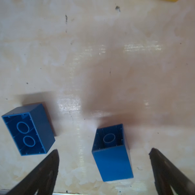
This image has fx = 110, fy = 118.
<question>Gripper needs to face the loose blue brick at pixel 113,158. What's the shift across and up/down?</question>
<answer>Right 0.9 cm and down 0.8 cm</answer>
